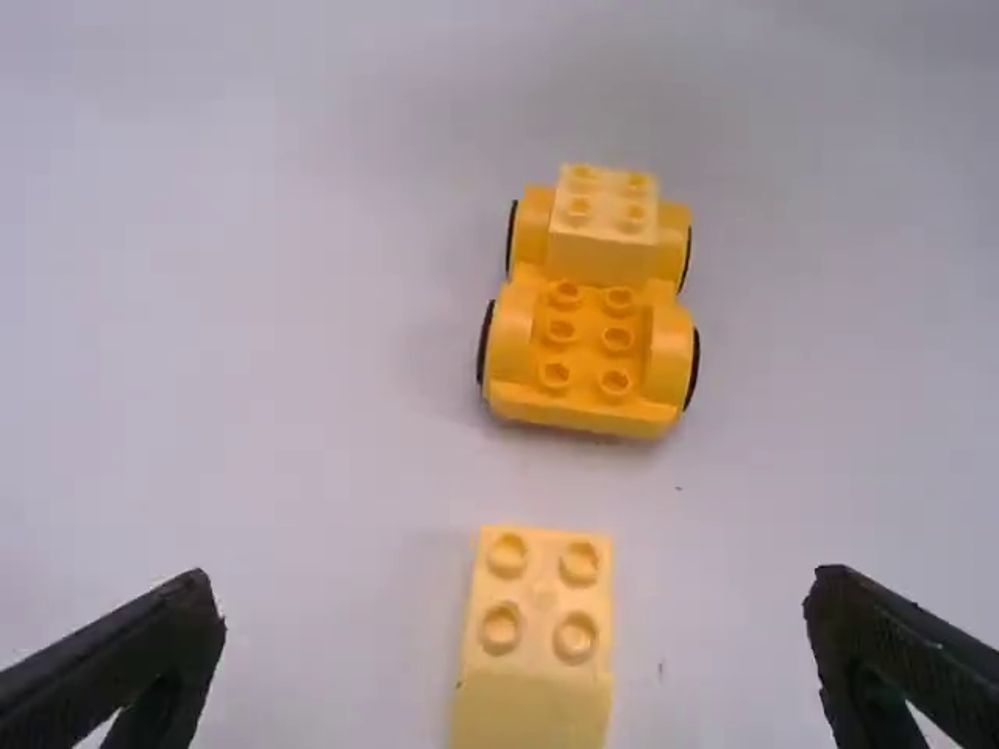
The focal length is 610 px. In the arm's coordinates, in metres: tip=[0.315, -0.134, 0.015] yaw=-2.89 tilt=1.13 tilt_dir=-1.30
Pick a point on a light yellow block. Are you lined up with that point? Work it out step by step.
Light yellow block: at (604, 230)
Going straight down, the gripper lands at: (521, 661)
Error right in the picture ≈ 0.025 m
Error up in the picture ≈ 0.111 m
Picture right, in the arm's axes = (cos(yaw), sin(yaw)) = (cos(-2.89), sin(-2.89)) = (-0.969, -0.249)
Picture up, in the arm's axes = (-sin(yaw), cos(yaw)) = (0.249, -0.969)
Move = error right · picture right + error up · picture up = 0.025 · (-0.969, -0.249) + 0.111 · (0.249, -0.969) = (0.003, -0.114) m
New position = tip + move = (0.315, -0.134) + (0.003, -0.114) = (0.318, -0.248) m
Length of the move = √(0.003² + (-0.114)²) = 0.114 m
Lined up (within 0.02 m)? 0.114 ≥ 0.02, so no
